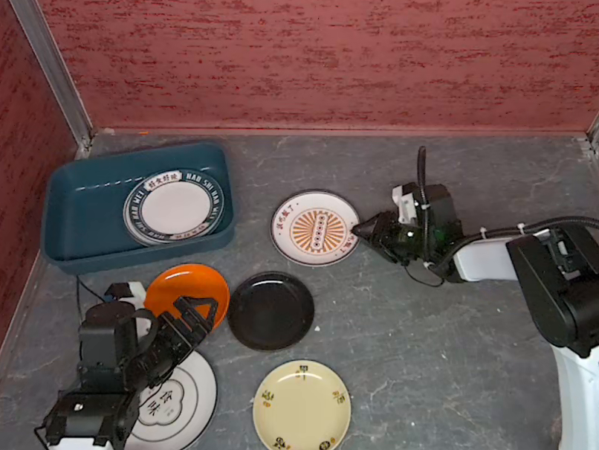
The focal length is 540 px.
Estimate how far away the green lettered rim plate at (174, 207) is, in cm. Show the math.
Actual span ≈ 19.7 cm
Edges: (123, 207), (224, 207)
Span in pixels = 224 − 123 = 101 px
Distance from the camera = focal length × actual span / span in pixels = 540 × 19.7 / 101 = 105.3 cm
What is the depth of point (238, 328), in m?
0.924
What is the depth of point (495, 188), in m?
1.160
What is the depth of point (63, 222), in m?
1.065
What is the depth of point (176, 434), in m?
0.818
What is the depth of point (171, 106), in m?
1.240
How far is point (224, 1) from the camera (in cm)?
101.9
